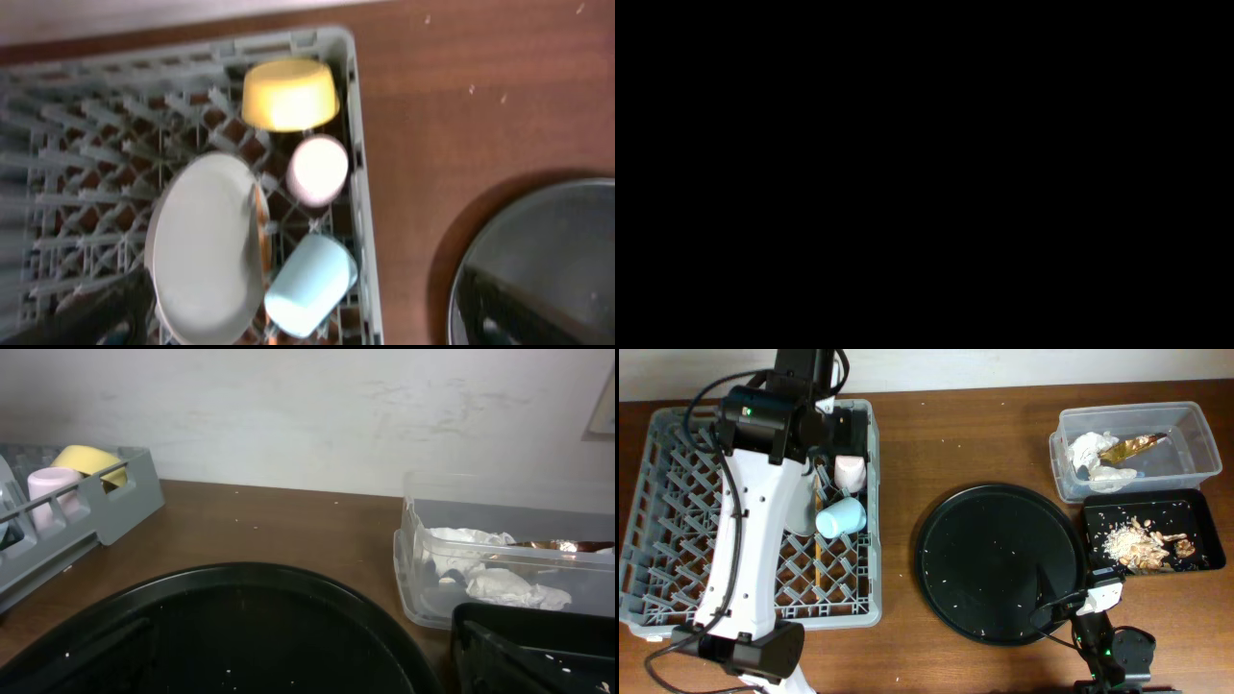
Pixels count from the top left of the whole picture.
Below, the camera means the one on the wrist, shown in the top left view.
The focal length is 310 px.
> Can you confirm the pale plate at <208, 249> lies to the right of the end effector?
no
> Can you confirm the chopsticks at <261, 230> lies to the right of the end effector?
no
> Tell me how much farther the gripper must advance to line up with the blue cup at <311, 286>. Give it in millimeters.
152 millimeters
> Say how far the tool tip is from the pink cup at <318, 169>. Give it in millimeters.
224 millimeters
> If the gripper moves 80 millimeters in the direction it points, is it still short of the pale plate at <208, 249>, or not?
yes
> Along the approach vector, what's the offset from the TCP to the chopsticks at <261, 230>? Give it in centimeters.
21.6 centimeters
